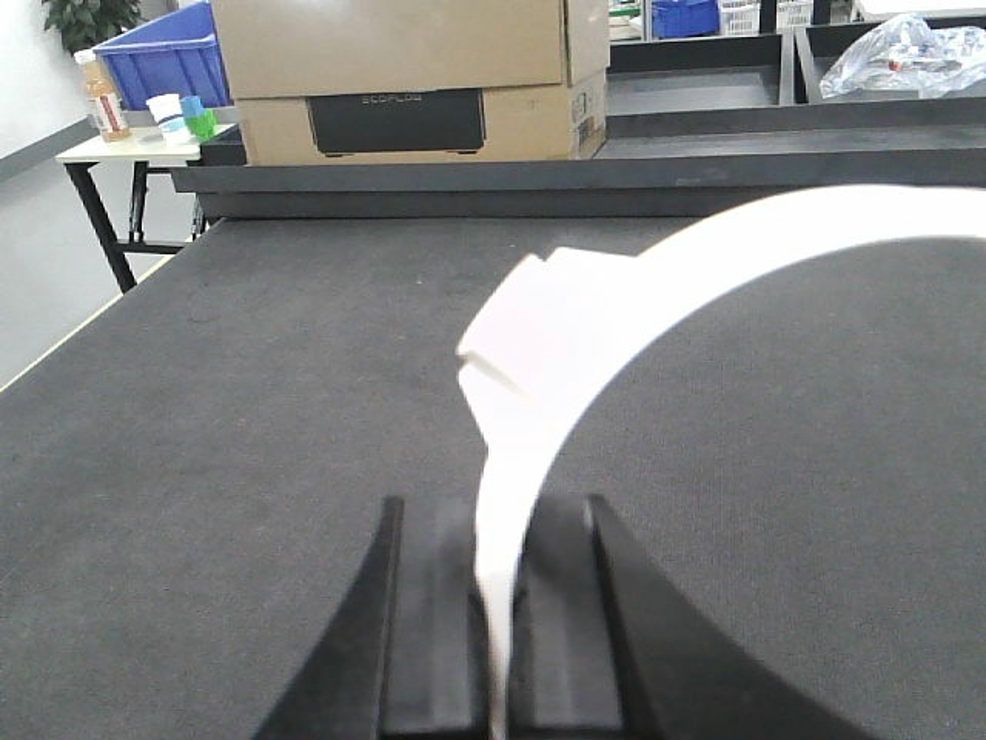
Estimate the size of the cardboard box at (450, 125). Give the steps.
Physical size ≈ 49.4 cm
Endpoints: (245, 142), (604, 114)
Apparent size = √((604 - 245)² + (142 - 114)²) = 360 px
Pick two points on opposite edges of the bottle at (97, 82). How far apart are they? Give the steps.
Physical size ≈ 20.1 cm
Endpoints: (87, 50), (116, 139)
Apparent size = √((116 - 87)² + (139 - 50)²) = 94 px
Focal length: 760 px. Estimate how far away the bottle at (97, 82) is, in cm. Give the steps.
Depth = focal length · physical size / apparent size = 760 · 20.1 / 94 = 162.5 cm
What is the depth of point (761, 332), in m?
0.70
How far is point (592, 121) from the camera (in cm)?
101.9
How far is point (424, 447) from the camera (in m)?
0.63
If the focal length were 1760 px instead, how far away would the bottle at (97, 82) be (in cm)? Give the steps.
Depth = focal length · physical size / apparent size = 1760 · 20.1 / 94 = 376.3 cm
